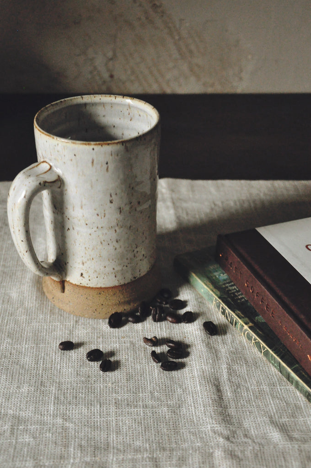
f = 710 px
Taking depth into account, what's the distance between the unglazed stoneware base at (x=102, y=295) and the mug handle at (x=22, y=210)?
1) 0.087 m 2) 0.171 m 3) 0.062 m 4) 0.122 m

1)

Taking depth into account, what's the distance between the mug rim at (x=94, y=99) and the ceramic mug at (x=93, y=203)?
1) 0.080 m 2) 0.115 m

1)

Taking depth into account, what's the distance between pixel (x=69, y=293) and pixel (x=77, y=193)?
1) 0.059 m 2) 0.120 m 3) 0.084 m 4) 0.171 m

3)

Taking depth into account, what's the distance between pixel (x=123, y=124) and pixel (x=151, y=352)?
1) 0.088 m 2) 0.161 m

2)

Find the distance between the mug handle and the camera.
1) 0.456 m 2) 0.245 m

1)

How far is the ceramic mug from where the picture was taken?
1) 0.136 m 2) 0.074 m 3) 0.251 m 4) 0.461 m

4)

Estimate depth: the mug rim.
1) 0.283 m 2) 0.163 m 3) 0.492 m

3)

